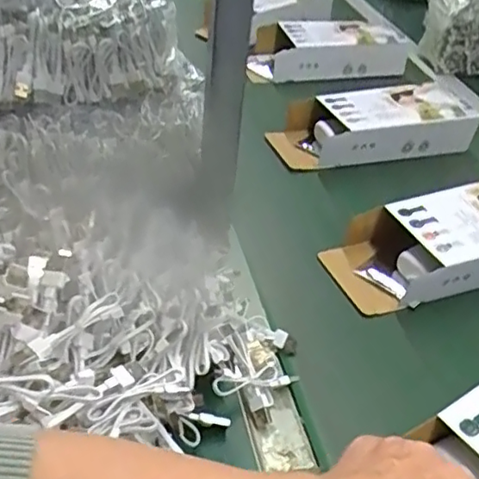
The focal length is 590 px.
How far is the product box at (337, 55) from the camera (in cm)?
94.3
